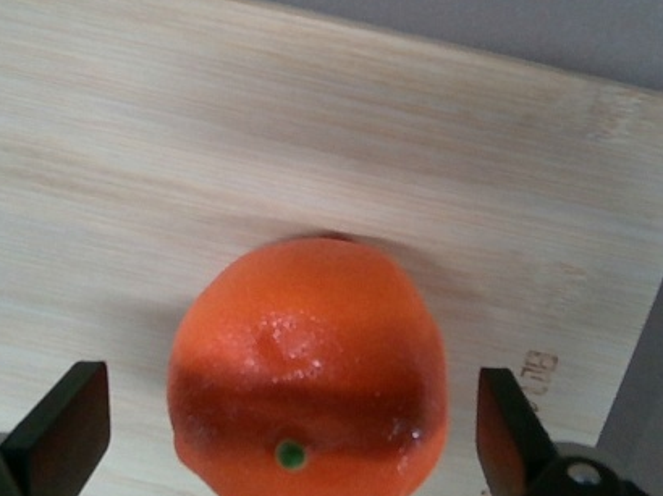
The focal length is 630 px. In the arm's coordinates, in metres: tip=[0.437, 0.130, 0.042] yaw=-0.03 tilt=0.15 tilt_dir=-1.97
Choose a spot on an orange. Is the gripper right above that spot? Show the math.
Orange: at (308, 380)
Spot straight below the gripper: (293, 402)
Offset right in the picture: about 0.006 m
Offset up in the picture: about 0.016 m
Picture right, in the arm's axes = (cos(yaw), sin(yaw)) = (cos(-0.03), sin(-0.03)) = (1.000, -0.030)
Picture up, in the arm's axes = (-sin(yaw), cos(yaw)) = (0.030, 1.000)
Move = offset right * picture right + offset up * picture up = 0.006 * (1.000, -0.030) + 0.016 * (0.030, 1.000) = (0.006, 0.016) m
Goal = tip + move = (0.437, 0.130) + (0.006, 0.016) = (0.443, 0.146) m
Length of the move = sqrt(0.006^2 + 0.016^2) = 0.017 m
Lined up (within 0.02 m)? 0.017 < 0.02, so yes
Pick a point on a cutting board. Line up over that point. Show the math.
Cutting board: at (57, 138)
Spot straight below the gripper: (293, 402)
Offset right in the picture: about -0.072 m
Offset up in the picture: about 0.065 m
Picture right, in the arm's axes = (cos(yaw), sin(yaw)) = (cos(-0.03), sin(-0.03)) = (1.000, -0.030)
Picture up, in the arm's axes = (-sin(yaw), cos(yaw)) = (0.030, 1.000)
Move = offset right * picture right + offset up * picture up = -0.072 * (1.000, -0.030) + 0.065 * (0.030, 1.000) = (-0.070, 0.067) m
Goal = tip + move = (0.437, 0.130) + (-0.070, 0.067) = (0.367, 0.197) m
Length of the move = sqrt((-0.070)^2 + 0.067^2) = 0.097 m
Lined up to begin with (within 0.02 m)? 0.097 >= 0.02, so no
